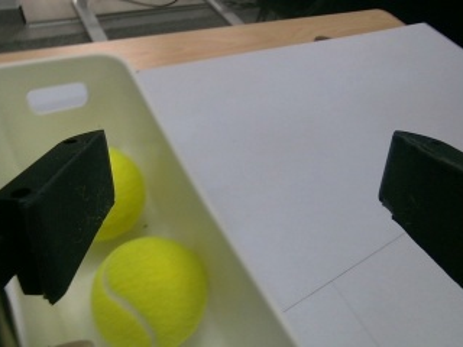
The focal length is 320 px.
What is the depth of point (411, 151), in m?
0.082
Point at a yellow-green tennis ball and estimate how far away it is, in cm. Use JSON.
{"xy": [149, 292], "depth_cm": 16.6}
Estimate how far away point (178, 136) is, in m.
0.321
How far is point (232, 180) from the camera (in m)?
0.298
